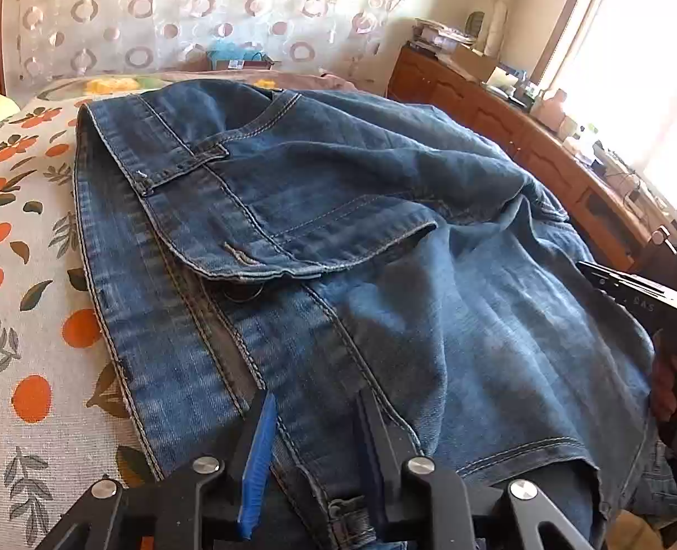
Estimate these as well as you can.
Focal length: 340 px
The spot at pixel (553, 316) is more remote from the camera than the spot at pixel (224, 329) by 0.073 m.
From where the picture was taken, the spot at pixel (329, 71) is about 1.840 m away.
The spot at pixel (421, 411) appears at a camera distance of 0.124 m.
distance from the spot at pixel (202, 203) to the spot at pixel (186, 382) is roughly 0.096 m
